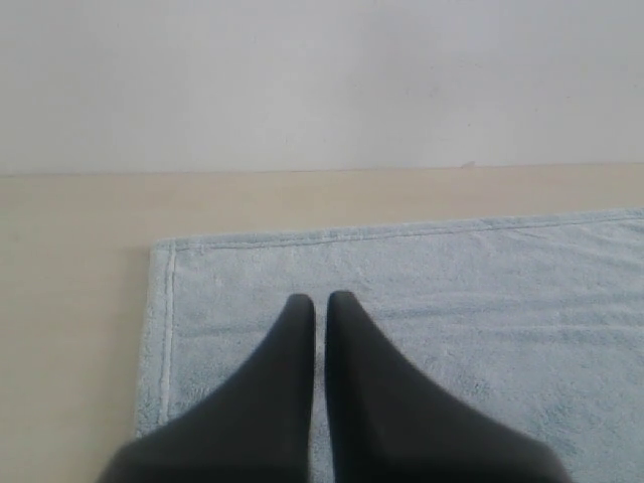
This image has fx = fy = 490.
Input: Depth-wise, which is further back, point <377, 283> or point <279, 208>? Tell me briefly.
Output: Point <279, 208> lies farther out.
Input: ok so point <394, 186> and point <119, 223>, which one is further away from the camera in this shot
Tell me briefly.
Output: I'd go with point <394, 186>.
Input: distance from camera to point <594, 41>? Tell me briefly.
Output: About 65 centimetres from the camera.
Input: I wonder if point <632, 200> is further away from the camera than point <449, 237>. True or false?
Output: True
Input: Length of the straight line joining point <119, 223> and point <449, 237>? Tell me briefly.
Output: approx 36 centimetres
